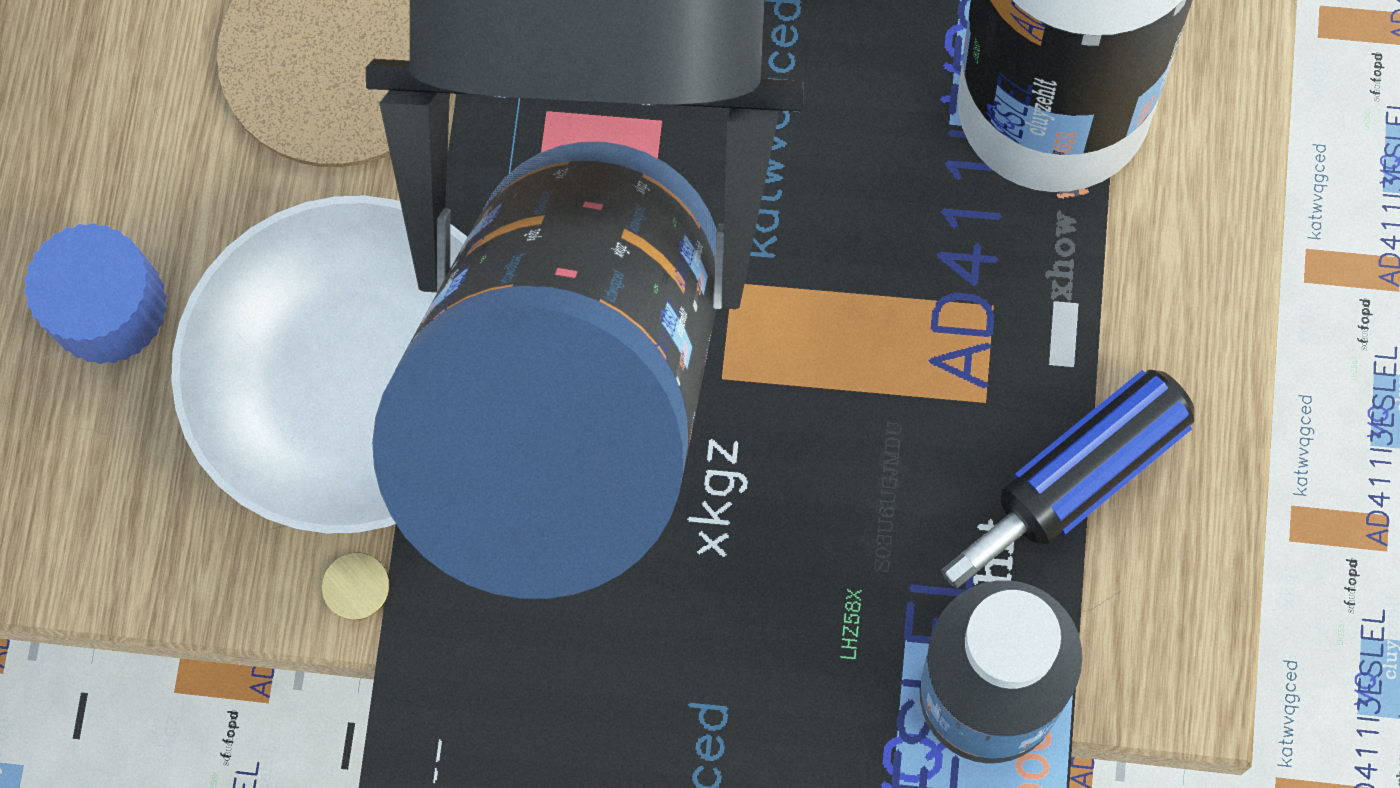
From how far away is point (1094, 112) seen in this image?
901 millimetres

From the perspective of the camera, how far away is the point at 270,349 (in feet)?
3.187

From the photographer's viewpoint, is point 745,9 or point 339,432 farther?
point 339,432

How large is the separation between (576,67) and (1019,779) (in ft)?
1.390

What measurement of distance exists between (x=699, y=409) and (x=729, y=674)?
0.102 meters

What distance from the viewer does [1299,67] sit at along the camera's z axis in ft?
6.311

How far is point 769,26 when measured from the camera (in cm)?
100.3

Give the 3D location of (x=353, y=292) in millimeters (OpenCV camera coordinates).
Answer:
(-134, -39, 977)

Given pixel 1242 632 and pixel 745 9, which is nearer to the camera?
pixel 745 9

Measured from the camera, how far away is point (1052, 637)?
31.96 inches

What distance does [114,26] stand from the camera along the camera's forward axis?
1.017 m

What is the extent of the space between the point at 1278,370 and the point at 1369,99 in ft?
0.746

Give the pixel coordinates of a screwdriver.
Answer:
[1084, 467]

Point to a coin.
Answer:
(355, 586)

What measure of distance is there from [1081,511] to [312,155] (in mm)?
329

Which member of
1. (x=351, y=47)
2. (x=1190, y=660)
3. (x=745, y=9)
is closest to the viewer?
(x=745, y=9)

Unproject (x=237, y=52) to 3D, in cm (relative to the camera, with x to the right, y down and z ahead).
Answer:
(-18.4, -13.6, 100.7)

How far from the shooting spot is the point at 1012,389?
0.959 m

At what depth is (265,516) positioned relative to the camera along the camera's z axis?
927 millimetres
